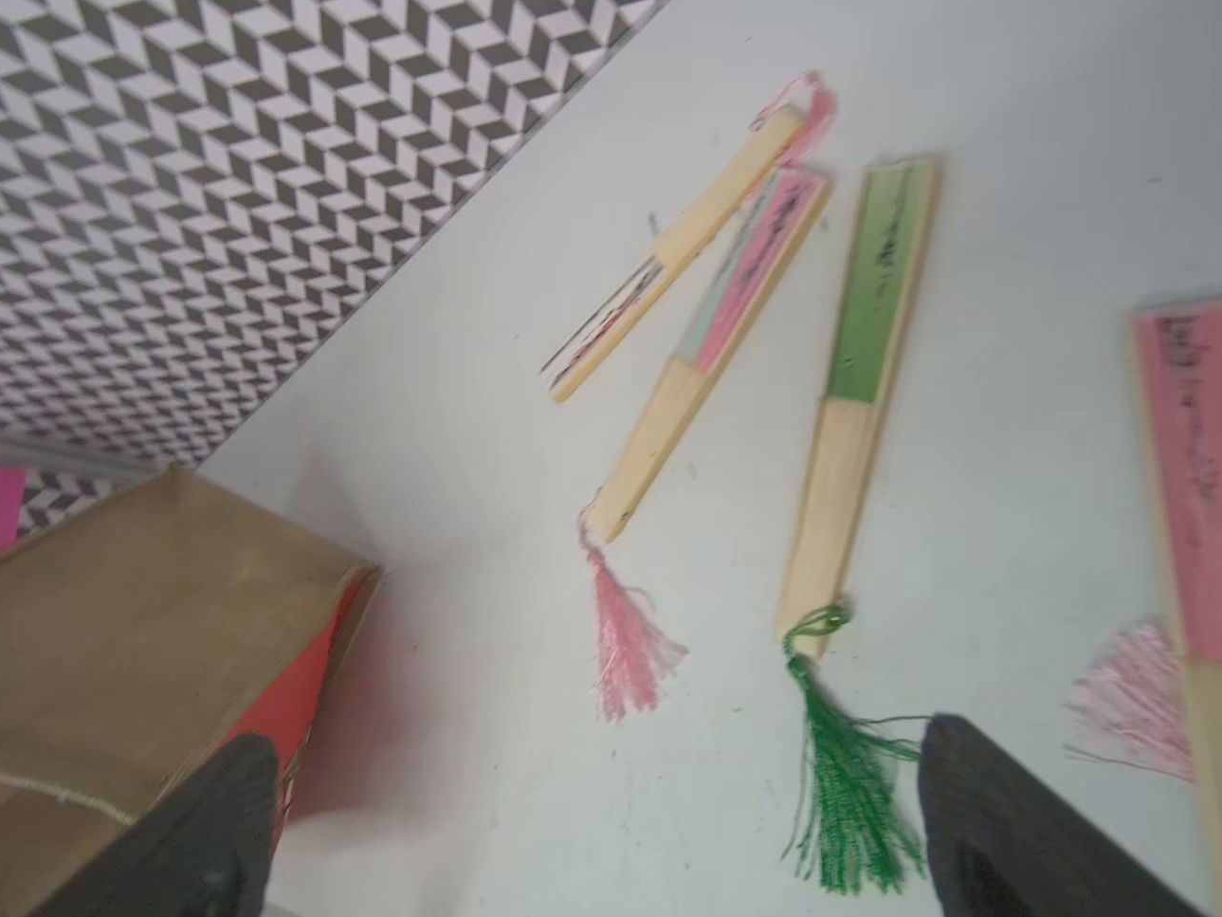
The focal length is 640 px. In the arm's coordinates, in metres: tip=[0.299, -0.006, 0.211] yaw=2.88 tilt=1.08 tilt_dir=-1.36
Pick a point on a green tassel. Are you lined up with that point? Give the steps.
Green tassel: pixel (854, 837)
Where the gripper would land, going straight down: (884, 730)
Offset right in the image ≈ -0.017 m
Offset up in the image ≈ -0.034 m
Image right, in the arm's axes = (cos(yaw), sin(yaw)) = (cos(2.88), sin(2.88)) = (-0.966, 0.259)
Image up, in the arm's axes = (-sin(yaw), cos(yaw)) = (-0.259, -0.966)
Move = offset right × image right + offset up × image up = -0.017 × (-0.966, 0.259) + (-0.034) × (-0.259, -0.966) = (0.025, 0.028) m
New position = tip + move = (0.299, -0.006) + (0.025, 0.028) = (0.324, 0.022) m
Distance to move = √(0.025² + 0.028²) = 0.038 m
Lined up (within 0.02 m)? 0.038 ≥ 0.02, so no
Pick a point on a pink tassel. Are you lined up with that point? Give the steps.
Pink tassel: pixel (639, 655)
Where the gripper would land, going straight down: (884, 730)
Offset right in the image ≈ -0.105 m
Offset up in the image ≈ 0.028 m
Image right, in the arm's axes = (cos(yaw), sin(yaw)) = (cos(2.88), sin(2.88)) = (-0.966, 0.259)
Image up, in the arm's axes = (-sin(yaw), cos(yaw)) = (-0.259, -0.966)
Move = offset right × image right + offset up × image up = -0.105 × (-0.966, 0.259) + 0.028 × (-0.259, -0.966) = (0.094, -0.054) m
New position = tip + move = (0.299, -0.006) + (0.094, -0.054) = (0.393, -0.060) m
Distance to move = √(0.094² + (-0.054)²) = 0.108 m
Lined up (within 0.02 m)? 0.108 ≥ 0.02, so no
